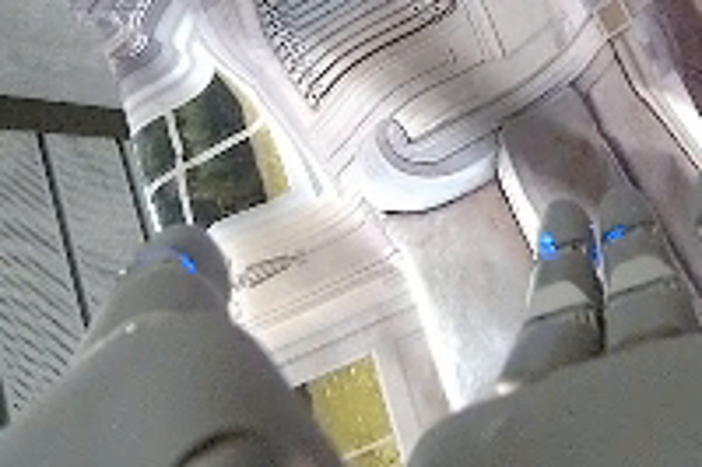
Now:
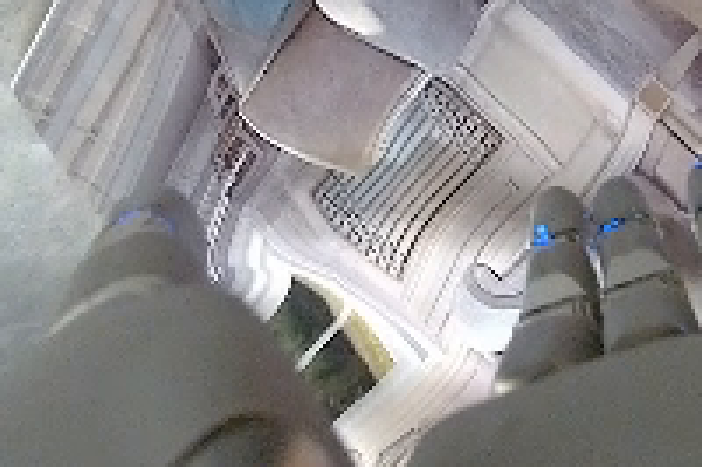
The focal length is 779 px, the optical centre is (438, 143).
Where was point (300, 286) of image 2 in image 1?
[220, 84]
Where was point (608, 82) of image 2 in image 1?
out of view
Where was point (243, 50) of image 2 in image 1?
out of view
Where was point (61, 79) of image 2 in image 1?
out of view
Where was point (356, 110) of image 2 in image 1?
out of view
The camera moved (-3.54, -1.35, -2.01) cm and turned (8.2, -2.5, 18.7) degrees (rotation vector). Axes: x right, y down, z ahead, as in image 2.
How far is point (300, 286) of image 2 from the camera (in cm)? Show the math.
In image 1: (220, 84)
Lens distortion: small, but non-square pixels can throw off triangulation
Depth ≈ 95.6 cm
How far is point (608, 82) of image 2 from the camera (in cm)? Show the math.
In image 1: out of view, so can't triangulate
Depth ≈ 67.8 cm
